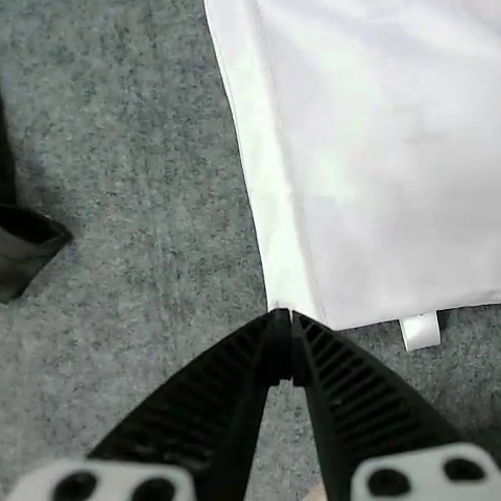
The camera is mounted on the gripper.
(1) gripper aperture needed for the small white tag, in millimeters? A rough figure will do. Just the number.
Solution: 15
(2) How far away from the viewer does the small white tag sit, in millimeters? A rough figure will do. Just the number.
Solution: 189
